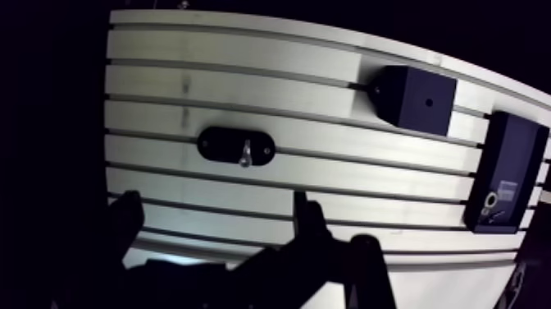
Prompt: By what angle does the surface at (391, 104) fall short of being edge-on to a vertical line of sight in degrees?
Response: 2

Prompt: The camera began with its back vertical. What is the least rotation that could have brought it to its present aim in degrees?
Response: 74

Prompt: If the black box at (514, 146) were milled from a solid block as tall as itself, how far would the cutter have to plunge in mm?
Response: 25

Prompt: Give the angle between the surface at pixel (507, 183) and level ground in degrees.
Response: 1

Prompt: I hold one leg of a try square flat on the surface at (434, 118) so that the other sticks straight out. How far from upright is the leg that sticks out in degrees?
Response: 0

